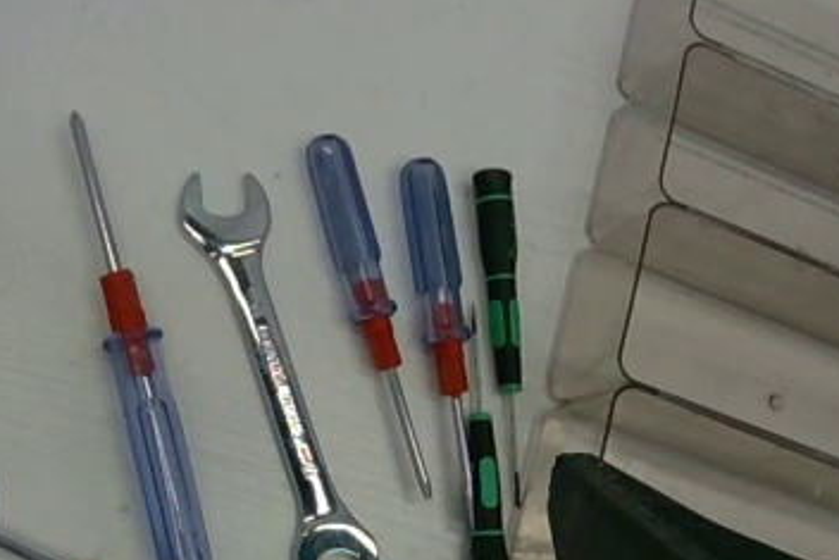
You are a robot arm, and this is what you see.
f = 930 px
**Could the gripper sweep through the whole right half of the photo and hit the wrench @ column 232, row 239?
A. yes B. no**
B

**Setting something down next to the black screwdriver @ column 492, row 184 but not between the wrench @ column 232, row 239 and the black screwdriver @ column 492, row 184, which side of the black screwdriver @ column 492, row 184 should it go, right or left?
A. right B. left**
A

